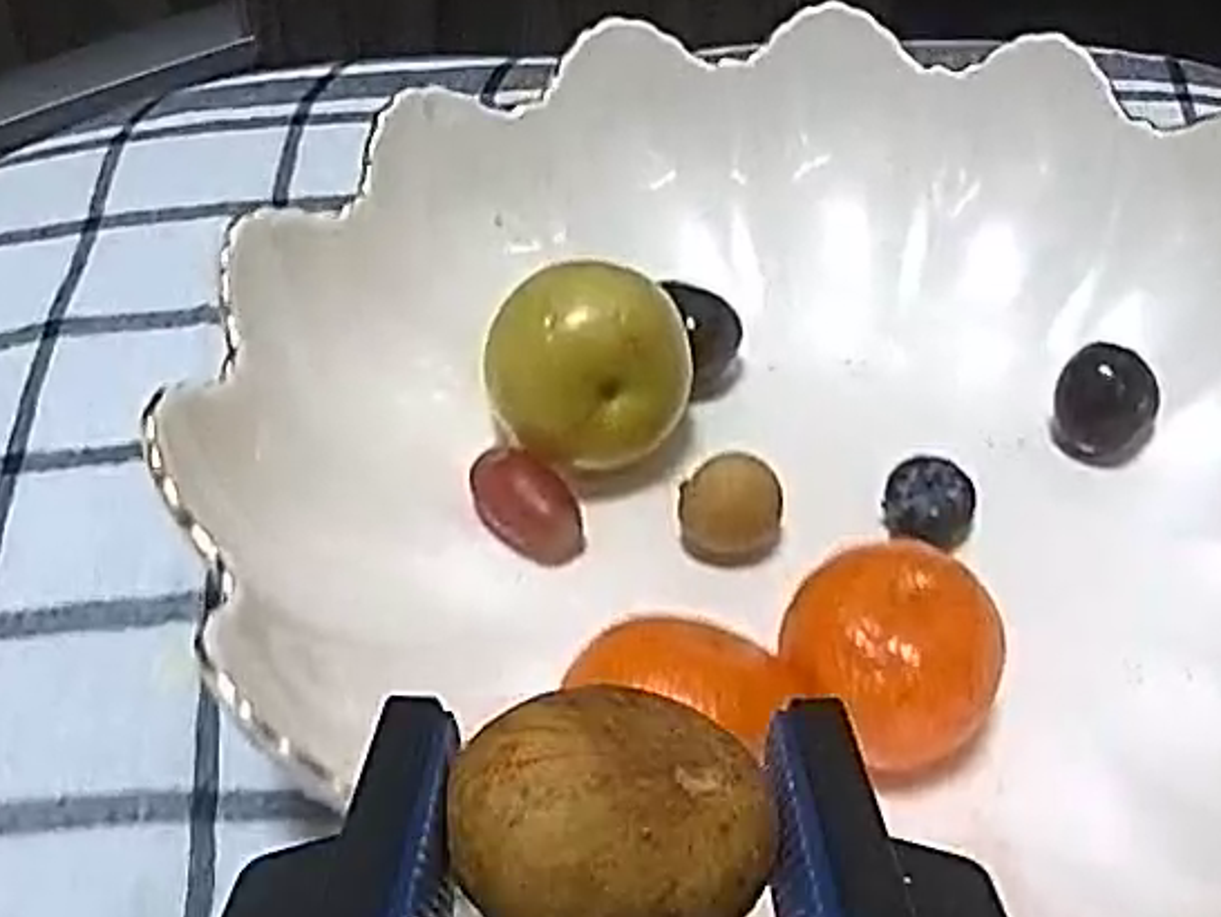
**Question:** Which should a helper touch first if told to work through the objects from left to right in this photo, the blueberry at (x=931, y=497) or the green-yellow round fruit at (x=582, y=356)?
1) the green-yellow round fruit
2) the blueberry
**Answer:** 1

**Question:** Starting your eye at the blueberry in the image and moving it to the green-yellow round fruit at (x=582, y=356), does your gaze move right or left?
1) left
2) right
**Answer:** 1

**Question:** If a gradient fades the image to black at its top edge, which of the green-yellow round fruit at (x=582, y=356) or the blueberry would be dimmed more?
1) the blueberry
2) the green-yellow round fruit
**Answer:** 2

